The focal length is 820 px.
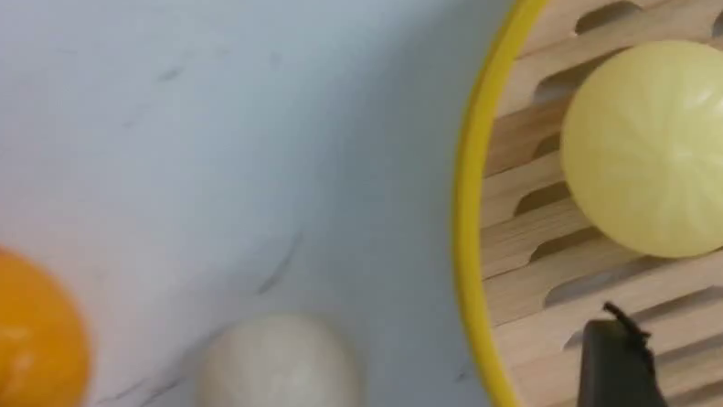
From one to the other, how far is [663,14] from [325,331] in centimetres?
14.1

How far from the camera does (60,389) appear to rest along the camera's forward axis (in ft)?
0.813

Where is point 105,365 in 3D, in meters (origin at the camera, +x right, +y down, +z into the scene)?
(-0.086, 0.055, 0.295)

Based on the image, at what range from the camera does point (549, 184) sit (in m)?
0.234

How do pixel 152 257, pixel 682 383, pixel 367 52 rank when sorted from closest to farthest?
1. pixel 682 383
2. pixel 367 52
3. pixel 152 257

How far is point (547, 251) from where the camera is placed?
241mm

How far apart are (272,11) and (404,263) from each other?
9.2 cm

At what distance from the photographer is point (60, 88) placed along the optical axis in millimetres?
282

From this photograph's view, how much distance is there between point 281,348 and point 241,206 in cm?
5.1

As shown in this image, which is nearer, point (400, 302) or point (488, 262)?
point (488, 262)

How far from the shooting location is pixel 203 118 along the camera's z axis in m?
0.277

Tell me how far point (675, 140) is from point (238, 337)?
147 millimetres

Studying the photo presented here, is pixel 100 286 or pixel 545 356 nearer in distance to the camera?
pixel 545 356

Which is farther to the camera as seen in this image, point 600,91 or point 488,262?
point 488,262

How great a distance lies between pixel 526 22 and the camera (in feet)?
0.636

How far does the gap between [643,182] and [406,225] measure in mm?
91

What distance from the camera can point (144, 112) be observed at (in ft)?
0.916

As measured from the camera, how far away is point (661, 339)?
0.238 metres

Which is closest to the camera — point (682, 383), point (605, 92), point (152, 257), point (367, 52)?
point (605, 92)

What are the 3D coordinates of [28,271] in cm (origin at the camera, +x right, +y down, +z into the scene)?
(-9.5, 1.9, 25.1)

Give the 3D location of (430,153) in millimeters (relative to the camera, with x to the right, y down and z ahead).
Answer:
(22, -16, 267)

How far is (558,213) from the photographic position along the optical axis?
0.235 meters

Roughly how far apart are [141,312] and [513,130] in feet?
0.467
